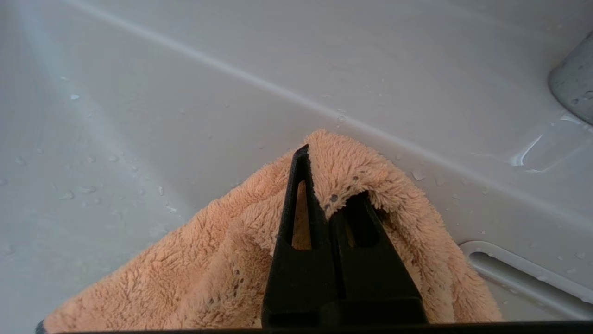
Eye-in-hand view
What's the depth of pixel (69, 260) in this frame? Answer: Close to 16.7 cm.
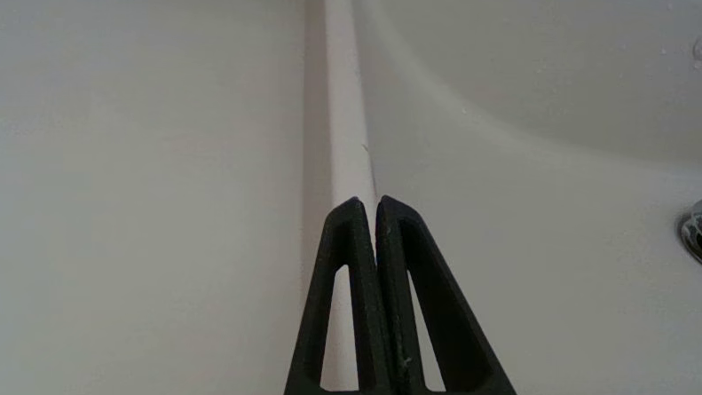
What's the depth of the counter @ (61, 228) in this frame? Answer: Close to 24.8 cm.
